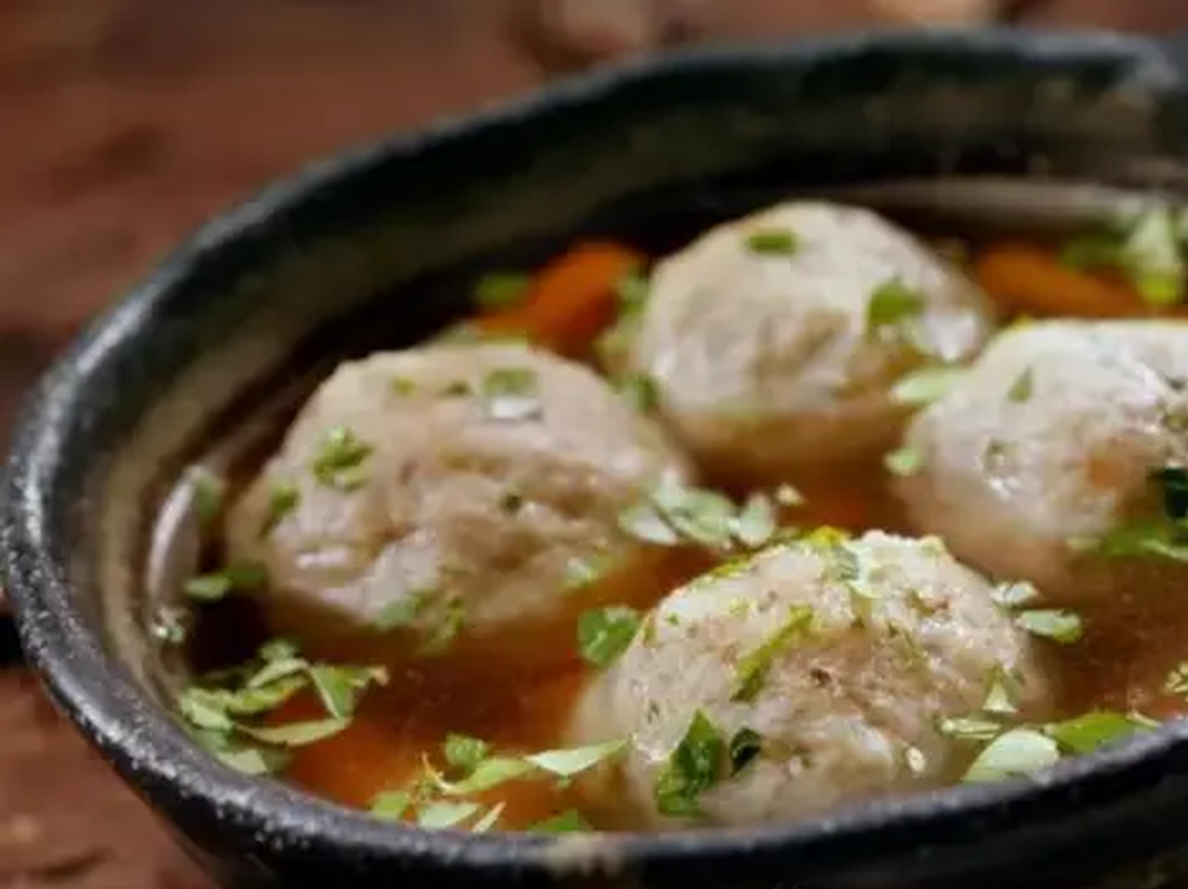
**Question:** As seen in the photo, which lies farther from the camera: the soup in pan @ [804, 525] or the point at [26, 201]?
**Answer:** point at [26, 201]

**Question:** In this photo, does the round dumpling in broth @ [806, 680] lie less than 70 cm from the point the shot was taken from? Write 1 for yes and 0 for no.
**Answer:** 1

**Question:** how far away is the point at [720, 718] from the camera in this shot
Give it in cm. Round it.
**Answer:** 33

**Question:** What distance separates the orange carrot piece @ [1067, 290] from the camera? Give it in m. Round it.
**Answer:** 0.41

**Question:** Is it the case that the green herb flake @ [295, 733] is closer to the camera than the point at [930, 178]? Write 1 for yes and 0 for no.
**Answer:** 1

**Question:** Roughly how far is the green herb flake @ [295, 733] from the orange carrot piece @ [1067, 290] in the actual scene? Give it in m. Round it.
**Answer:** 0.11

